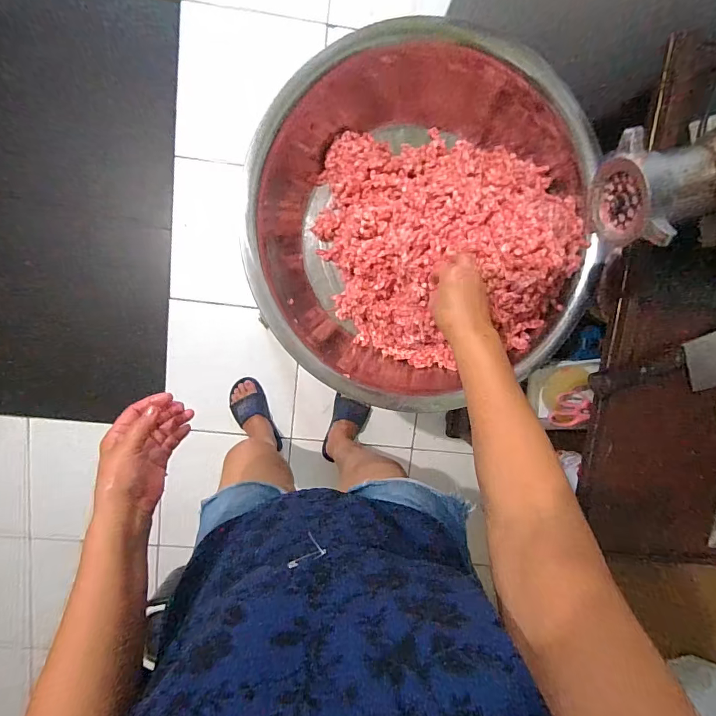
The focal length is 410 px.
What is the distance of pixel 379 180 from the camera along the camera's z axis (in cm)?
76.0

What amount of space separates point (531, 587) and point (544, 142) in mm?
771

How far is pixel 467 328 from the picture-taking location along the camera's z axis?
0.481 metres

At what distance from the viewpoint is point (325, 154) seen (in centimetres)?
78.5

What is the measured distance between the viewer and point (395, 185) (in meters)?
0.766

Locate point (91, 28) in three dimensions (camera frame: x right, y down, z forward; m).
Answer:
(-0.724, -0.887, 1.157)

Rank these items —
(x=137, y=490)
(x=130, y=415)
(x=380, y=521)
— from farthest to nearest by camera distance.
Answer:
1. (x=380, y=521)
2. (x=130, y=415)
3. (x=137, y=490)

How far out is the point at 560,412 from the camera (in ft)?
2.864

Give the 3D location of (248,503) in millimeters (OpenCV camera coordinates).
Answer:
(-170, 226, 619)

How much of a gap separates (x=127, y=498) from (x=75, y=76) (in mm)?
1338

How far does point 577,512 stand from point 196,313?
113.2 cm

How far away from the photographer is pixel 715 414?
65.5 cm

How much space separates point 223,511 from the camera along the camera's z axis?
1.971 feet

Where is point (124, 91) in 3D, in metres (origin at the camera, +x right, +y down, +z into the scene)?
(-0.686, -0.777, 1.246)

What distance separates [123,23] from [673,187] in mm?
1425

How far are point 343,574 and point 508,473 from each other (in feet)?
0.589

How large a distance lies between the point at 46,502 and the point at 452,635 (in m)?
1.526

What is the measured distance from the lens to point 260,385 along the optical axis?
1.256m

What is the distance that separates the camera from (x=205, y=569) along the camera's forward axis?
470 mm

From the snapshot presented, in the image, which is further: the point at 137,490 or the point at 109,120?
the point at 109,120

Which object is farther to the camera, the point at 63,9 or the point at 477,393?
the point at 63,9

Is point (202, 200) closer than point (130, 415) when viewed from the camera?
No

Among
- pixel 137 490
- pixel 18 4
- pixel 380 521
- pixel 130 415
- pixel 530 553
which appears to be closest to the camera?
pixel 530 553
